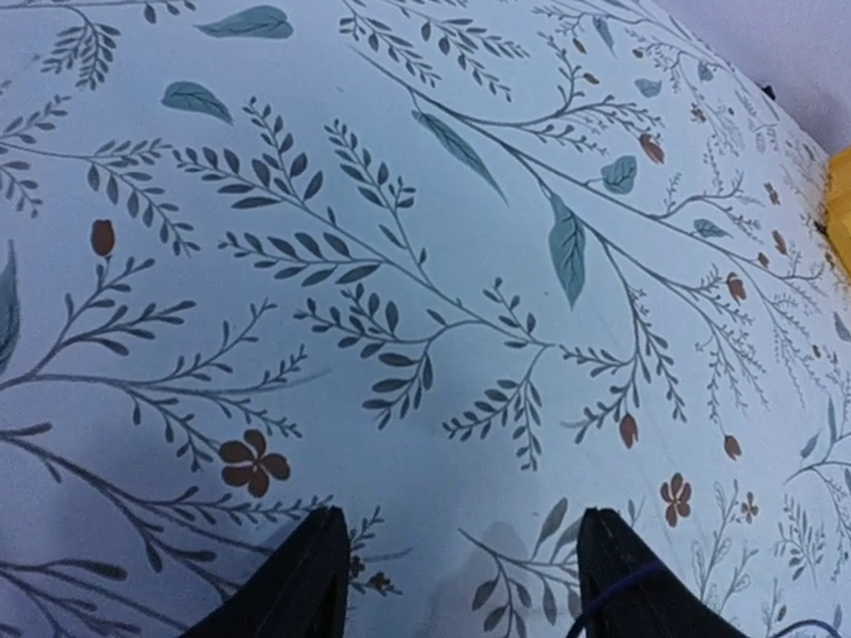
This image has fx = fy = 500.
- move needed by the fingertips to reach the floral cloth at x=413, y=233, gripper frame
(A) left 1cm; down 4cm; forward 7cm
(B) left 1cm; up 4cm; forward 7cm
- (B) left 1cm; up 4cm; forward 7cm
